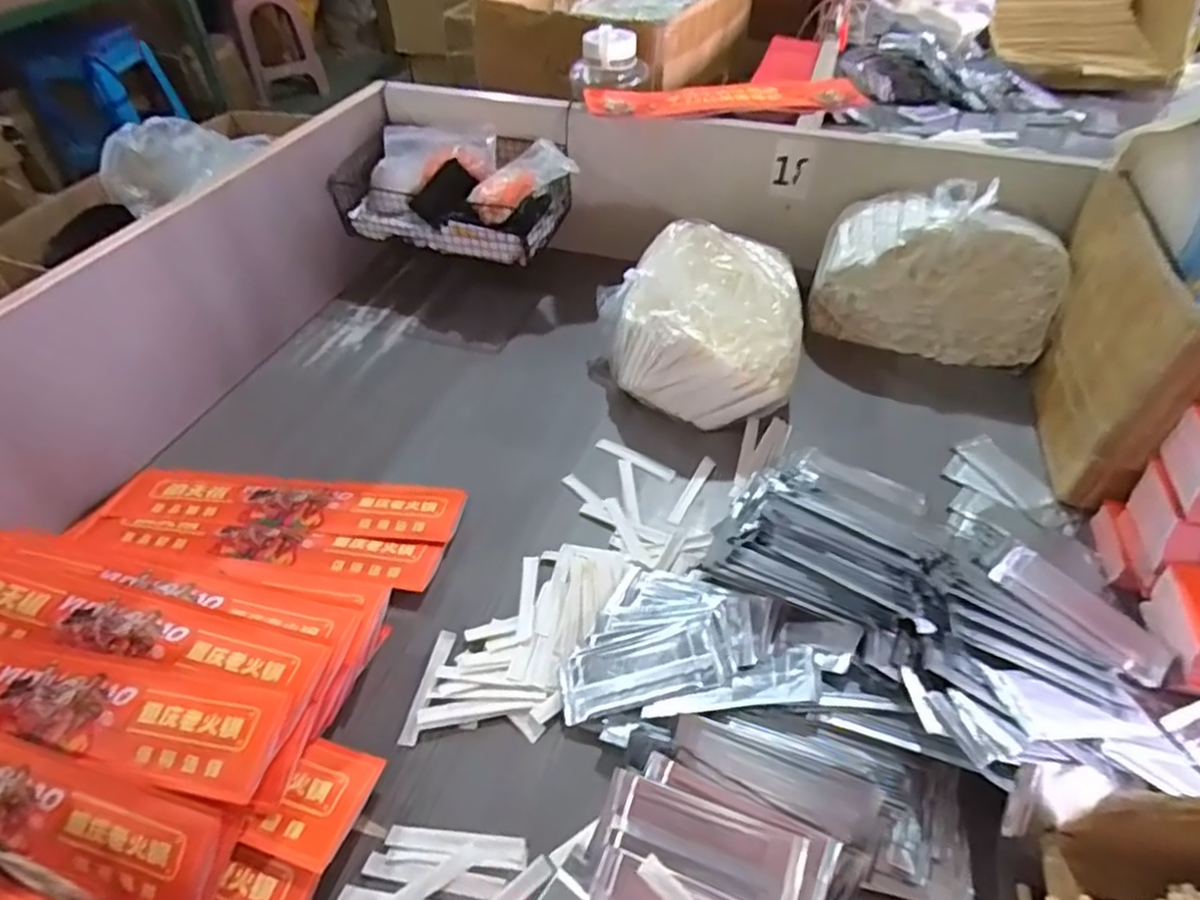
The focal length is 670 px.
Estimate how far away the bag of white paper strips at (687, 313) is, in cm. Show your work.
Edges: (700, 220), (700, 429)
Physical size ≈ 23.5 cm
Apparent size = 429 − 220 = 209 px
Distance from the camera = focal length × physical size ÷ apparent size = 670 × 23.5 ÷ 209 = 75.3 cm
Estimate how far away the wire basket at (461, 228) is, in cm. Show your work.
Edges: (329, 185), (570, 207)
Physical size ≈ 31.3 cm
Apparent size = √((570 − 329)² + (207 − 185)²) = 242 px
Distance from the camera = focal length × physical size ÷ apparent size = 670 × 31.3 ÷ 242 = 86.7 cm
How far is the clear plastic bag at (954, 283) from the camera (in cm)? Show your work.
Edges: (813, 277), (1070, 275)
Physical size ≈ 29.6 cm
Apparent size = √((1070 − 813)² + (277 − 275)²) = 257 px
Distance from the camera = focal length × physical size ÷ apparent size = 670 × 29.6 ÷ 257 = 77.2 cm
